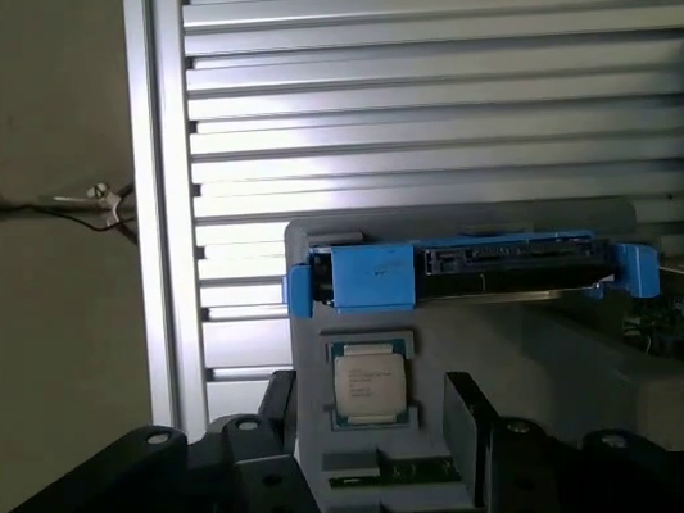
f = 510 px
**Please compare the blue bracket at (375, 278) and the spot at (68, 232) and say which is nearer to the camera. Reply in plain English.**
The blue bracket at (375, 278) and the spot at (68, 232) differ in depth, and the closer of them is the blue bracket at (375, 278).

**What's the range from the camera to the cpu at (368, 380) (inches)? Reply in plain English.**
In camera coordinates, the cpu at (368, 380) has a depth of 11.8 inches.

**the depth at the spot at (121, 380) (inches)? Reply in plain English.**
The distance between the lens and the spot at (121, 380) is 44.0 inches.

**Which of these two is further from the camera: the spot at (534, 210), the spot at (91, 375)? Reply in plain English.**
Depth comparison of the spot at (534, 210) and the spot at (91, 375): the farther is the spot at (91, 375).

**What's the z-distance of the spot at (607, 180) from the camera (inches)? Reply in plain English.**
From the lens, the spot at (607, 180) is about 12.3 inches away.

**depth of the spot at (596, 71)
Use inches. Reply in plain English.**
Seen from the camera, the spot at (596, 71) lies at a depth of 12.1 inches.

